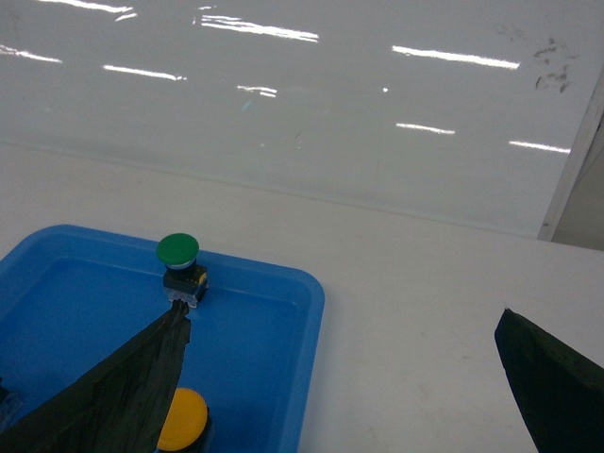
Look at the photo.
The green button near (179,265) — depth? 33.4 centimetres
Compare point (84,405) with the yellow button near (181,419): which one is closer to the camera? point (84,405)
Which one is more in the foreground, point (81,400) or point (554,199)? point (81,400)
